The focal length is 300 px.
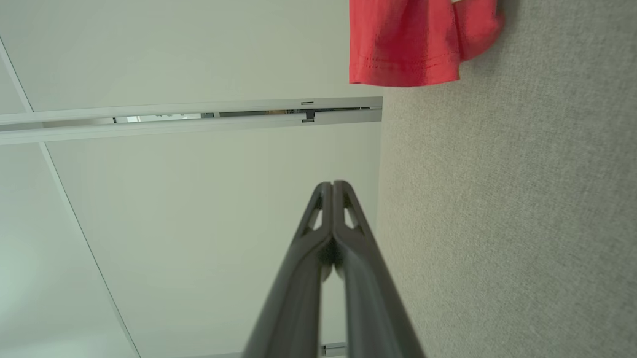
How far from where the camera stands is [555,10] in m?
0.151

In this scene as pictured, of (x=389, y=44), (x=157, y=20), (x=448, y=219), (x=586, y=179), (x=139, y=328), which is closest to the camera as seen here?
(x=586, y=179)

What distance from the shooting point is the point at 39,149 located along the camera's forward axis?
32.62 inches

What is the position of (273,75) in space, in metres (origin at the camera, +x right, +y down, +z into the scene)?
(-0.126, -0.285, 0.822)

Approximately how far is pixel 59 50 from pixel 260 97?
0.526 meters

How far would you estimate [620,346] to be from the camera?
0.141 metres

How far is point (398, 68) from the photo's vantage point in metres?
0.212

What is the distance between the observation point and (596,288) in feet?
0.489

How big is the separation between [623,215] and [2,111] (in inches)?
47.17

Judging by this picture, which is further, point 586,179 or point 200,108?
point 200,108

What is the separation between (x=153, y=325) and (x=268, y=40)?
1.110 m

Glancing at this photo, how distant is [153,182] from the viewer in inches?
35.83

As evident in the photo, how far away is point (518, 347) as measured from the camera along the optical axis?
8.07 inches

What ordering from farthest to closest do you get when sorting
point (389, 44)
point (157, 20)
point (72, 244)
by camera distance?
point (72, 244), point (157, 20), point (389, 44)

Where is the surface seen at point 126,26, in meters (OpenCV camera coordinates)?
(-0.480, -0.381, 0.727)

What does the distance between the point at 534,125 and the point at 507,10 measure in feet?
0.254

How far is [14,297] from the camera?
1038 mm

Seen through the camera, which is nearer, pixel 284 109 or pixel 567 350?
pixel 567 350

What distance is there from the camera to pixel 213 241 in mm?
1022

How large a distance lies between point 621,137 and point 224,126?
0.850 m

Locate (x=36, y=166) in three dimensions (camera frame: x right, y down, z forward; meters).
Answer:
(-0.811, -0.036, 0.847)

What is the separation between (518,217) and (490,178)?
3.4 centimetres

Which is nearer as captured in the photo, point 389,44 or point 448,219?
point 389,44
